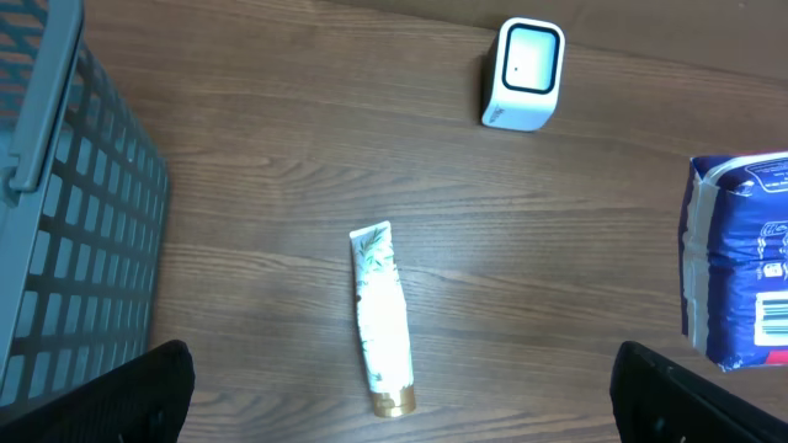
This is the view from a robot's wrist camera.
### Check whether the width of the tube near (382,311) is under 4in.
Yes

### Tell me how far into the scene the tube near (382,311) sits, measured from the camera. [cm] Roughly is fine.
45

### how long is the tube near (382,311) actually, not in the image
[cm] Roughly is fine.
21

